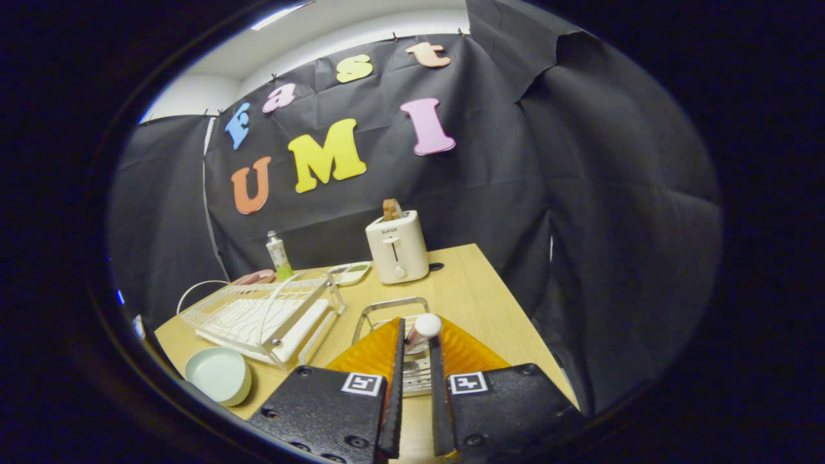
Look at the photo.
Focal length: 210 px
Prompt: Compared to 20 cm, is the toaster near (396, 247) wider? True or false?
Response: False.

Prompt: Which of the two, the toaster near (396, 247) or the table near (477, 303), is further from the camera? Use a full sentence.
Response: Between the toaster near (396, 247) and the table near (477, 303), the one lying at greater depth is the toaster.

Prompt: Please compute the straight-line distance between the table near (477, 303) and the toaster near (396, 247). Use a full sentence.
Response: distance from the table near (477, 303) to the toaster near (396, 247) is roughly 22.4 cm

